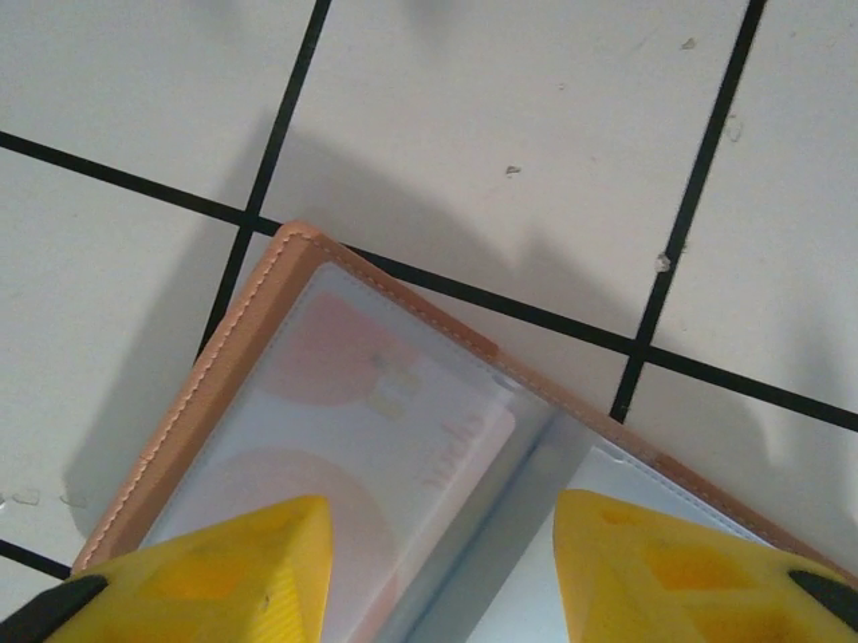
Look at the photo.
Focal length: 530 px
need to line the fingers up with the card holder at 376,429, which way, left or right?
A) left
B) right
A
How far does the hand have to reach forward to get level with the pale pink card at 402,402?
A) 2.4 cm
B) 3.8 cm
B
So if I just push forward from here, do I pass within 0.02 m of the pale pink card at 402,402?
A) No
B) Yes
B
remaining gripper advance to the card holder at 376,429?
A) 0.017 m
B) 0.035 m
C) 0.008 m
B
